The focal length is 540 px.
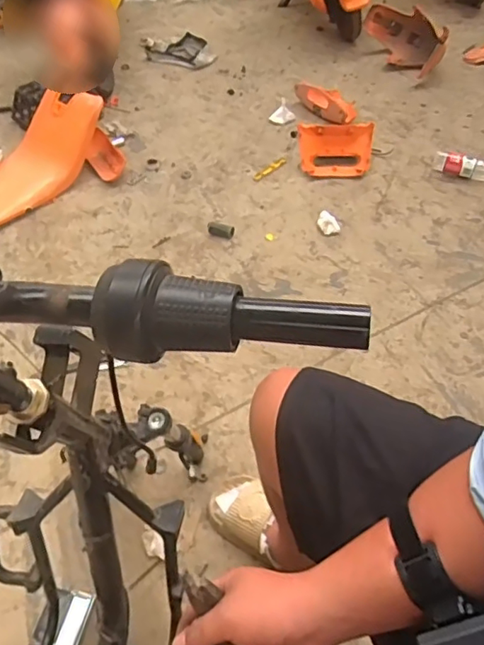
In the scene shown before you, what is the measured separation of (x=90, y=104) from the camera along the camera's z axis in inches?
69.33

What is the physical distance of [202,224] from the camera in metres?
1.62

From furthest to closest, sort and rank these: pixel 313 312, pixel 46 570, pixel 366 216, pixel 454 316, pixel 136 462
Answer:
pixel 366 216 → pixel 454 316 → pixel 136 462 → pixel 46 570 → pixel 313 312

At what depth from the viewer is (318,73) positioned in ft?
6.93

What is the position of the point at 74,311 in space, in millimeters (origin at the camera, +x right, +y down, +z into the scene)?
(-86, -7, 284)

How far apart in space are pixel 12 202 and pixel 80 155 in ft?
0.90

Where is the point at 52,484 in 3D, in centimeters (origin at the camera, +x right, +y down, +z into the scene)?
(-37.9, 31.6, 115.1)

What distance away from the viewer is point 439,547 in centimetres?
43.8

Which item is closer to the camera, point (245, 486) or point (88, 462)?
point (88, 462)

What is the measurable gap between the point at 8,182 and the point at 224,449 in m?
1.16

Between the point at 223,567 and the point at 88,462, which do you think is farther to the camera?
the point at 223,567

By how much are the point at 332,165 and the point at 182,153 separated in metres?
0.54

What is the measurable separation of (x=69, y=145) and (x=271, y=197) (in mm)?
708

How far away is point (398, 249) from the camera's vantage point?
1.47 metres

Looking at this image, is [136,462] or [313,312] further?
[136,462]

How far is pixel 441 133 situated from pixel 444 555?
1.70m

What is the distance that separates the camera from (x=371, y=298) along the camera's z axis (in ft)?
4.47

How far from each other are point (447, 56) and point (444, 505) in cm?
228.1

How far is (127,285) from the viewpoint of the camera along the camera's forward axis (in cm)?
27.1

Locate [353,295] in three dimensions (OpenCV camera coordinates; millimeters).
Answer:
(285, -72, 1369)

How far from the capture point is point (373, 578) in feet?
1.50

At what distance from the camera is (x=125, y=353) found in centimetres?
27.4

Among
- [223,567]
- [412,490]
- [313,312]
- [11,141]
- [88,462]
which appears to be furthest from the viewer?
[11,141]
